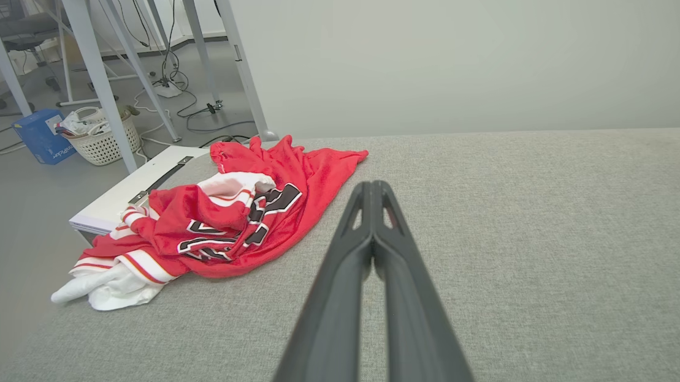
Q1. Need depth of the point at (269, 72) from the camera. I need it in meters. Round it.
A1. about 0.66 meters

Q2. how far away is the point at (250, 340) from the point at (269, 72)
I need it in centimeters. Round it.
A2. about 57 centimeters

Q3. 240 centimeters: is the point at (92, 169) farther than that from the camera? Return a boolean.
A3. false

